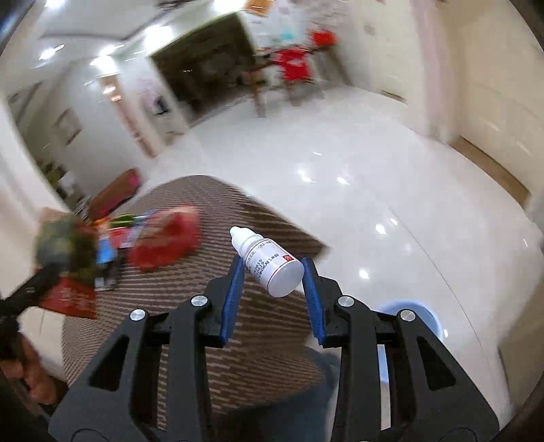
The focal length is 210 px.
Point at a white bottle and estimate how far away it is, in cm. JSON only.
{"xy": [269, 263], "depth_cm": 10.9}
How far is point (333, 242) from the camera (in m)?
0.996
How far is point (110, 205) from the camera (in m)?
2.603
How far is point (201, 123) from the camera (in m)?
3.971
